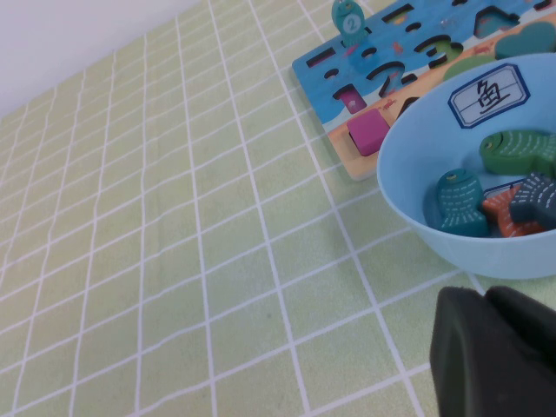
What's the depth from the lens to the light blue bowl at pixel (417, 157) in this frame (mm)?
332 mm.
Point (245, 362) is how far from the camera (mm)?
323 mm.
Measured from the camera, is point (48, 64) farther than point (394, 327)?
Yes.
